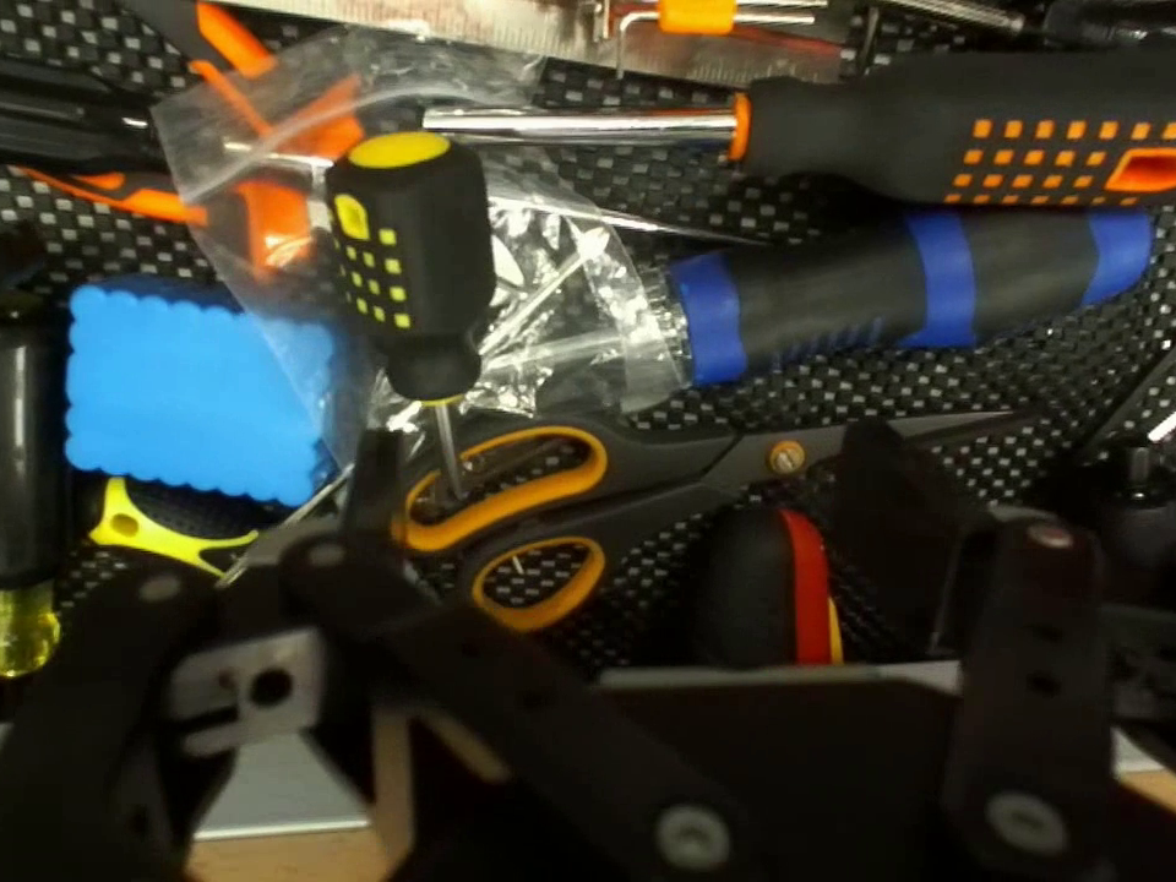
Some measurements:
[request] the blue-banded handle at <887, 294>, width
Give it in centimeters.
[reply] roughly 3.2 cm
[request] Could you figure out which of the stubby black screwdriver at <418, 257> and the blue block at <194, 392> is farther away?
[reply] the blue block
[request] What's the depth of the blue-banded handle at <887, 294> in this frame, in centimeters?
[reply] roughly 20.5 cm
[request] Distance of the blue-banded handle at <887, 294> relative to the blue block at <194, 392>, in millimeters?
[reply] roughly 161 mm
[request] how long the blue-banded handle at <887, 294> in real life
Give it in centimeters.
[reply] roughly 10.7 cm
